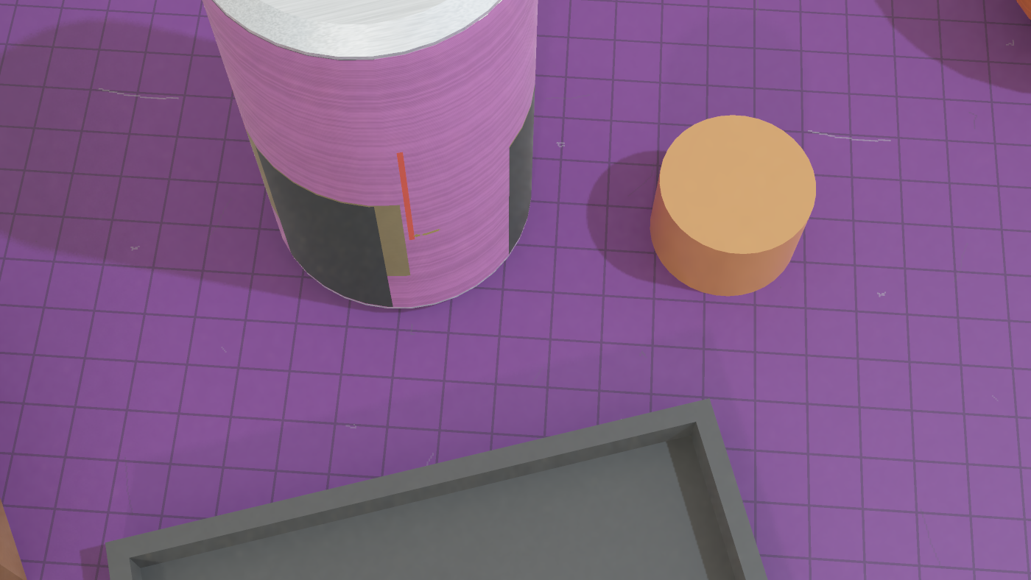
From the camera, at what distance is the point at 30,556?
0.332 m

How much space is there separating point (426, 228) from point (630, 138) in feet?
0.280

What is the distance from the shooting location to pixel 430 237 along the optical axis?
31.8 cm

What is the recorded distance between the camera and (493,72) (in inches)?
10.72

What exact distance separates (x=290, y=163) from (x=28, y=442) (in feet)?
0.348

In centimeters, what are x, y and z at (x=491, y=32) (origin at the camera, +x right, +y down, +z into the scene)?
(-0.4, -4.7, 25.9)

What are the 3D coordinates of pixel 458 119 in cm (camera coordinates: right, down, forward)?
(-1.1, -3.3, 27.8)

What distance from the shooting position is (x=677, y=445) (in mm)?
340

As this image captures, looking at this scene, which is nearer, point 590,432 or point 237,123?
point 590,432

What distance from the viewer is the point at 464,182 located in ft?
0.991

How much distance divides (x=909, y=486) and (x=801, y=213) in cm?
7.0

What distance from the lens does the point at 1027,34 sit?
1.281ft

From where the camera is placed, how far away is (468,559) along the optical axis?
0.329 metres

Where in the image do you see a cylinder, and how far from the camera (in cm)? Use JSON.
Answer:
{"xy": [731, 204], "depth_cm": 34.1}

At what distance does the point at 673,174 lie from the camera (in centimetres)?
34.4

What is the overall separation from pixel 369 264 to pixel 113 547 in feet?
0.281

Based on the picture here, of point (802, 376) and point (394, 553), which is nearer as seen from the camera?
point (394, 553)

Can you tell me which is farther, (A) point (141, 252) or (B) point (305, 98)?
(A) point (141, 252)
